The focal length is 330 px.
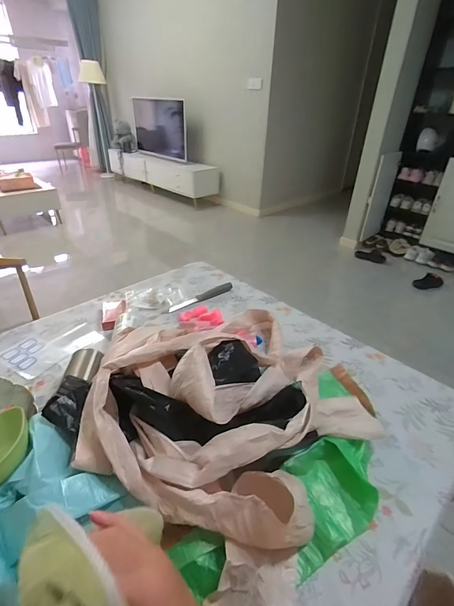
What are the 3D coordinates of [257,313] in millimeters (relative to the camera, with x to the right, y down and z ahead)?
(70, 24, 754)

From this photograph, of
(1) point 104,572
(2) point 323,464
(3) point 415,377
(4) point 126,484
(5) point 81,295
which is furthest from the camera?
(5) point 81,295

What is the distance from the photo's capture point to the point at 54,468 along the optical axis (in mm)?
404

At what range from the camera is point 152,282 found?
2.995ft

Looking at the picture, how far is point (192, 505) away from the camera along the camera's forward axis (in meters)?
0.380

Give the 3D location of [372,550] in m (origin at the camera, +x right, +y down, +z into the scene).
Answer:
(0.177, 0.300, 0.396)

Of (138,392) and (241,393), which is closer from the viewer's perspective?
(138,392)

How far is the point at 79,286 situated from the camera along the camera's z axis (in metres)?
2.173

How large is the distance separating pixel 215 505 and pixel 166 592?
4.99 inches

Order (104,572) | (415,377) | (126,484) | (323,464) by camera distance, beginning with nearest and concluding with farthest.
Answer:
(104,572) → (126,484) → (323,464) → (415,377)

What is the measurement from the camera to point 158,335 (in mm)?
581

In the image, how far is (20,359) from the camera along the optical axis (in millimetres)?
652

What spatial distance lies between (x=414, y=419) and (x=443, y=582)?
490 millimetres

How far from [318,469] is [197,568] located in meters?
0.209

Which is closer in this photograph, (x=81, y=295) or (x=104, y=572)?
(x=104, y=572)

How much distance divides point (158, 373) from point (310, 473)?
271 mm

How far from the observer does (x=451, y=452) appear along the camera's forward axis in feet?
1.680

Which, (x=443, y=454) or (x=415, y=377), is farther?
(x=415, y=377)

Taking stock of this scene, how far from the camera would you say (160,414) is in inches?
17.72

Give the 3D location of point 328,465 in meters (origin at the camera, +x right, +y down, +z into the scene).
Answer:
(0.151, 0.241, 0.484)

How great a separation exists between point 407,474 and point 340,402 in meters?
0.139

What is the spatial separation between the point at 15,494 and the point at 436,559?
1.370 meters

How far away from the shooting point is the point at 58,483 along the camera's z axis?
1.291 ft
